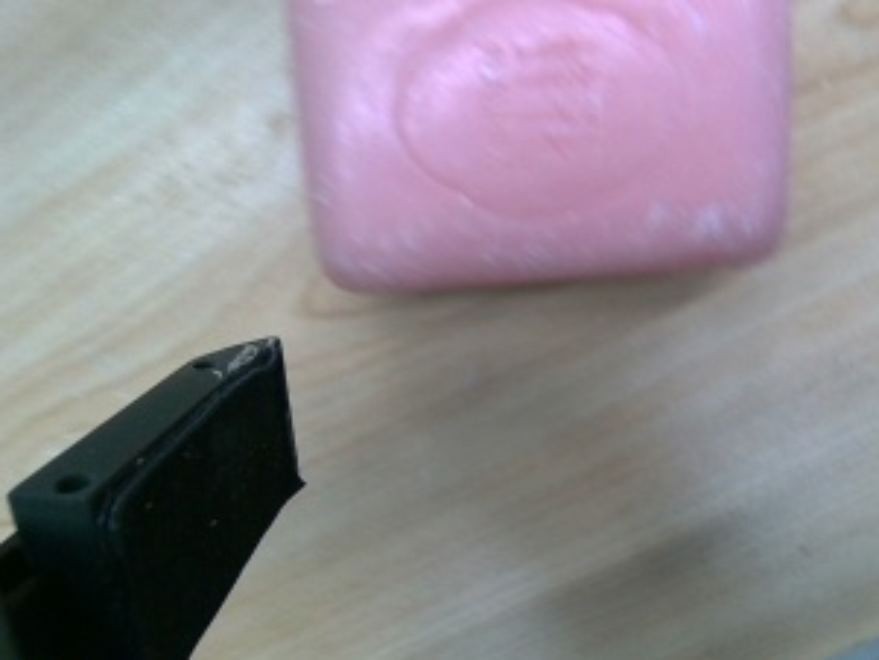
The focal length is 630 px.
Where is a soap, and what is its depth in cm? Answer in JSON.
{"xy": [541, 138], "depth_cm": 9.6}
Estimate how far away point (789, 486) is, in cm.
13.9
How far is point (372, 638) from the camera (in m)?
0.149
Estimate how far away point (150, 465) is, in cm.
6.1
